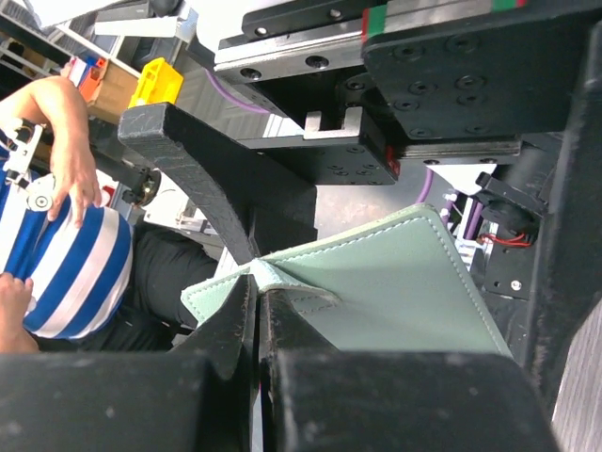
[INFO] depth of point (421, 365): 3.4 cm
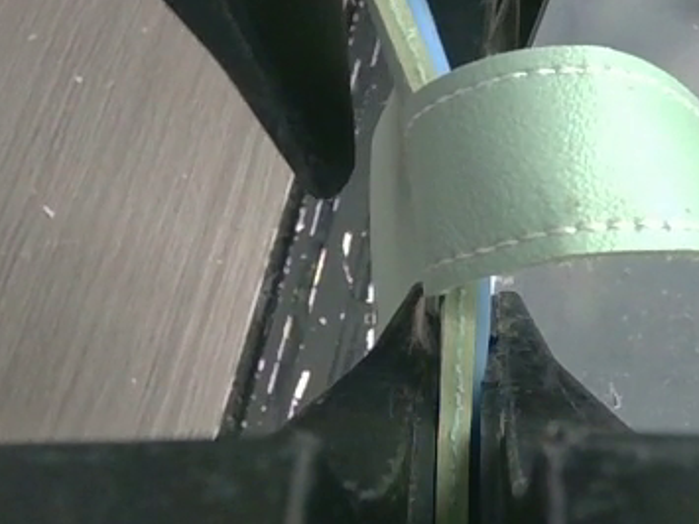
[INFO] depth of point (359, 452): 8.0 cm
